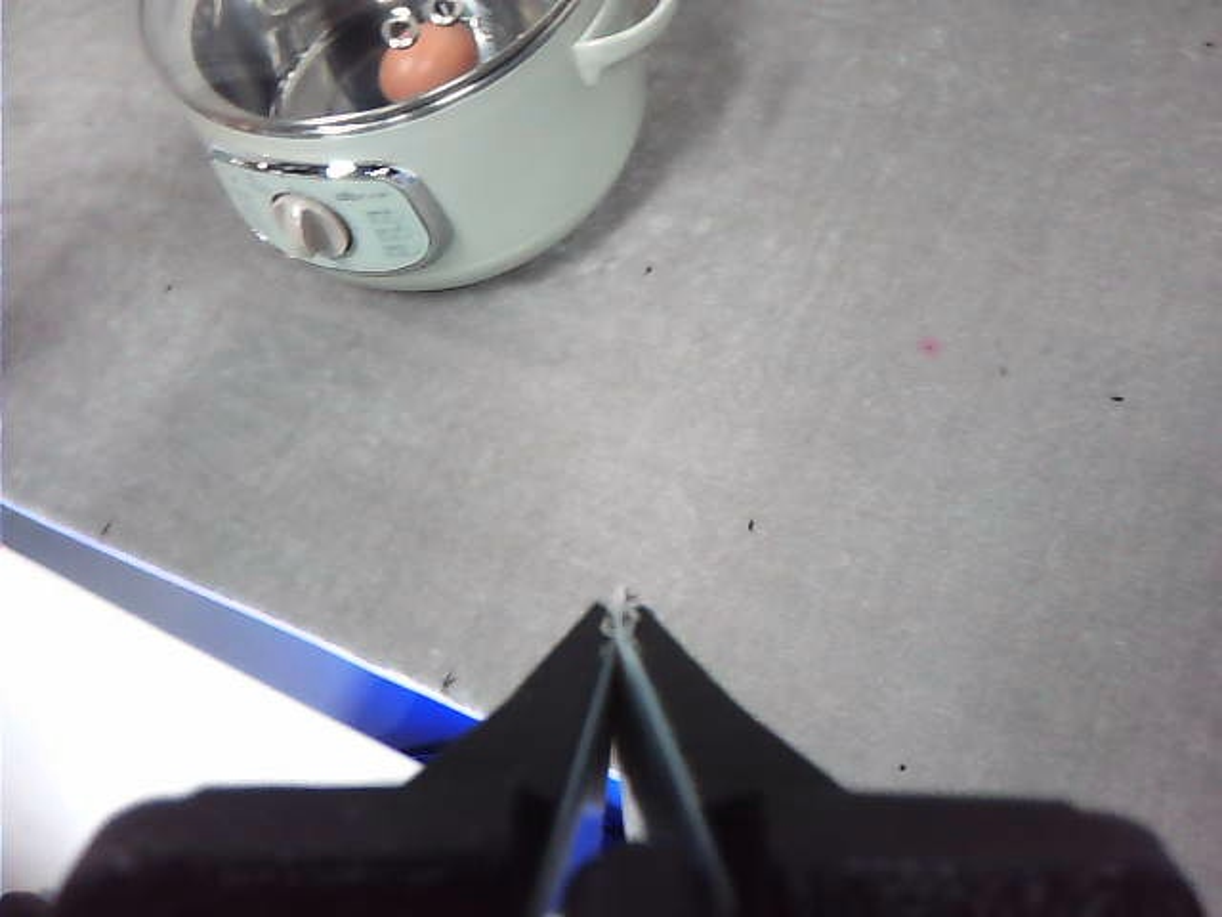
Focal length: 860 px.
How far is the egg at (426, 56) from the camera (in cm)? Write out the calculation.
Actual span: about 5.7 cm
Opposite edges: (379, 81), (471, 34)
Apparent span = sqrt((471 - 379)^2 + (81 - 34)^2) = 103 px
Depth = focal length * actual span / apparent span = 860 * 5.7 / 103 = 47.6 cm
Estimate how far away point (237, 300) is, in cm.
51.8
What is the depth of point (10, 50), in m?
0.652
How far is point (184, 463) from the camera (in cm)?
47.5
